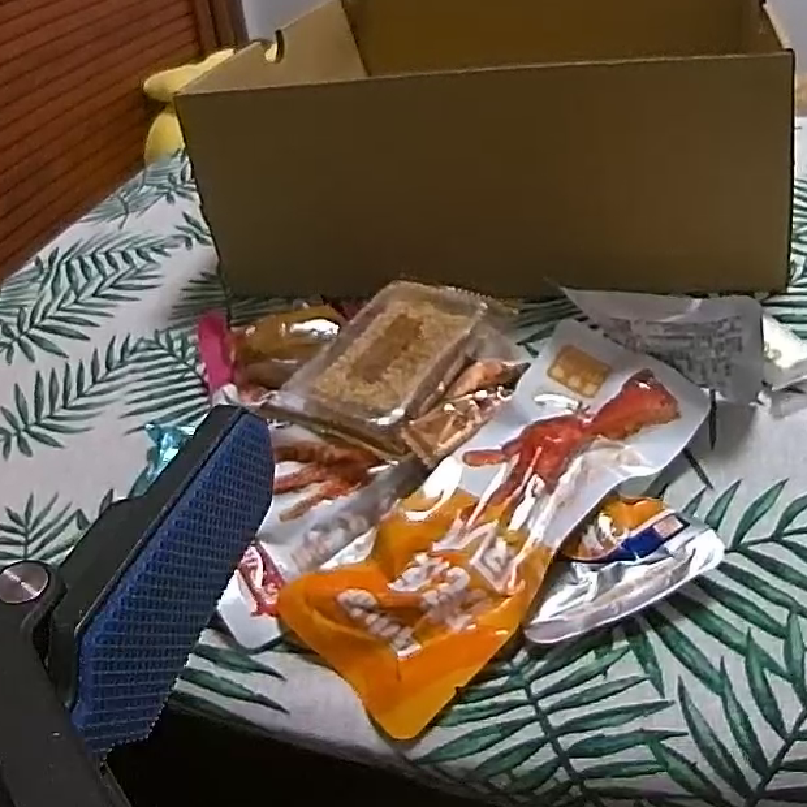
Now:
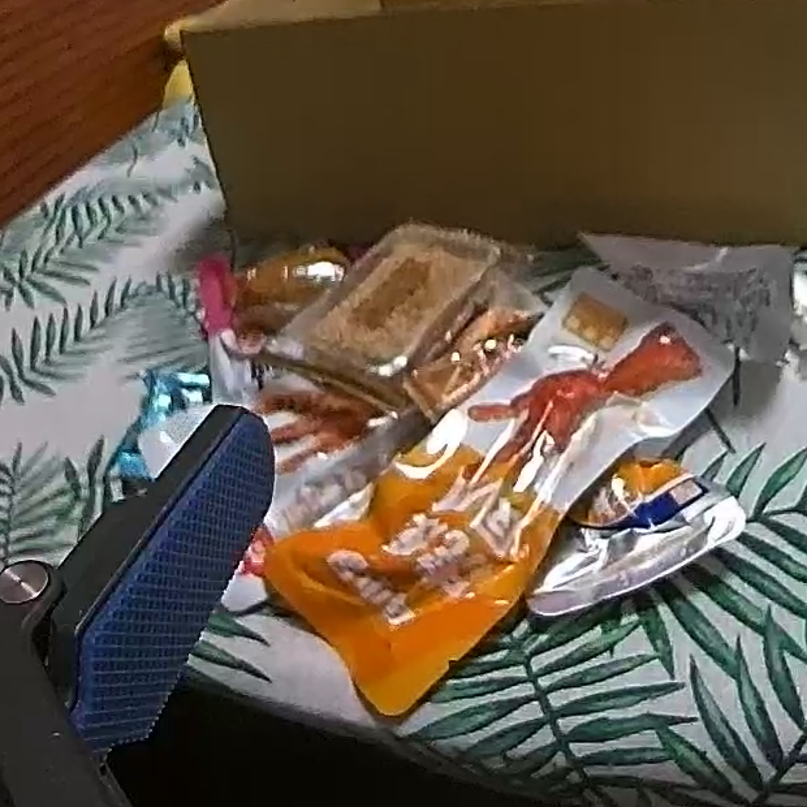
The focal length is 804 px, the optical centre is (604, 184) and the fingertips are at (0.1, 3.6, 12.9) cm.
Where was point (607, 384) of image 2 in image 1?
[592, 429]
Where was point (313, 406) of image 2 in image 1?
[316, 456]
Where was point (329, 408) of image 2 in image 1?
[332, 457]
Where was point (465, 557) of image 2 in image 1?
[466, 592]
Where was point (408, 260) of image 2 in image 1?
[400, 317]
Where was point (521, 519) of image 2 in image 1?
[516, 556]
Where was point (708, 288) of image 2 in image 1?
[684, 336]
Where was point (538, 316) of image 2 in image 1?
[524, 366]
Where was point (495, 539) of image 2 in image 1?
[493, 575]
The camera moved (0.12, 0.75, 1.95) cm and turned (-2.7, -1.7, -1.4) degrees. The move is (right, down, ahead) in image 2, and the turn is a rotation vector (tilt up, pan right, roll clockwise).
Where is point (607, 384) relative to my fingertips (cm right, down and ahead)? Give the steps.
Match in image 1: (592, 429)
Lens distortion: small
Without the rotation = (592, 429) rotated by (2.7, 1.7, 1.4) degrees = (610, 388)
Shift in y = 388 - 384 = 4 px, too small to triangulate
Depth ≈ 26.8 cm
Right of the camera = (x - centre x) × depth / focal length = (607 - 604) × 26.8 / 804 = 0.1 cm
Down from the camera = (y - centre y) × depth / focal length = (384 - 184) × 26.8 / 804 = 6.7 cm
From the fingertips = (right, down, depth) - fingertips = (0.1, 6.7, 26.8) - (0.1, 3.6, 12.9) = (0.0, 3.1, 13.9) cm
Would the fingertips close on that exact spot? no
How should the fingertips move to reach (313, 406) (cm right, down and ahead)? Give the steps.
Match in image 1: (316, 456)
Lens distortion: too large to triangulate
Depth ≈ 26.0 cm
Right of the camera ≈ -10.2 cm
Down from the camera ≈ 7.8 cm
From the fingertips = (right, down, depth) - fingertips = (-10.2, 7.8, 26.0) - (0.1, 3.6, 12.9) = (-10.3, 4.2, 13.1) cm
Would the fingertips close on that exact spot? no
